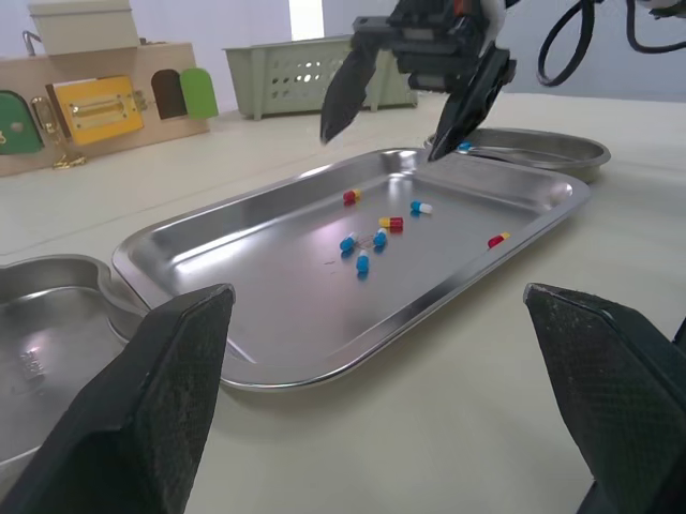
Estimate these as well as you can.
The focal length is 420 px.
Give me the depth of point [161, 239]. About 11.6 inches
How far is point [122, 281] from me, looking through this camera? About 9.6 inches
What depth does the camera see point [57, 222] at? About 15.3 inches
